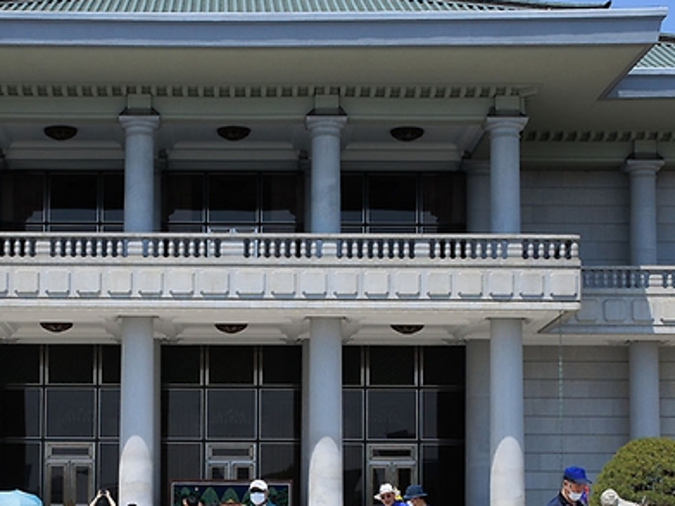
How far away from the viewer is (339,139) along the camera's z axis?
4115cm

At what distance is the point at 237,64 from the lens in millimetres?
39049

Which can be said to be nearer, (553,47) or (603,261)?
(553,47)

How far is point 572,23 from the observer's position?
123 ft

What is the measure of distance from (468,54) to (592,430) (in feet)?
43.3

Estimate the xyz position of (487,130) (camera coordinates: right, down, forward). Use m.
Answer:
(4.07, -3.32, 41.74)

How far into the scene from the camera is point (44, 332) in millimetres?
43197

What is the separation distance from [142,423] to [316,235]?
264 inches

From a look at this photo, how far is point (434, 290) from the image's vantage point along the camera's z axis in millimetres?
39058

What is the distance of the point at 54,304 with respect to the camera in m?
38.2

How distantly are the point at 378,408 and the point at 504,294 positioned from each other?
7.93m

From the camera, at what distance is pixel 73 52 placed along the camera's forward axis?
3761 cm

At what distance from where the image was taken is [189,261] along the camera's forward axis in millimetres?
38753

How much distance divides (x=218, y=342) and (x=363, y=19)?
486 inches

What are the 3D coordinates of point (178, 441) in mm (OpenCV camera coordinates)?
(-4796, 5683, 45012)

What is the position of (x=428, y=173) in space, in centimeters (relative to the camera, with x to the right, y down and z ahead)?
(273, -237, 4579)

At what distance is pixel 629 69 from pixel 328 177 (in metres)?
8.26

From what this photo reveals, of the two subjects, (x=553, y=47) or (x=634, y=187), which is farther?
(x=634, y=187)

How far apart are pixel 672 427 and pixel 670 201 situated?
22.6 ft

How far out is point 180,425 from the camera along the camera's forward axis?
45.1 metres
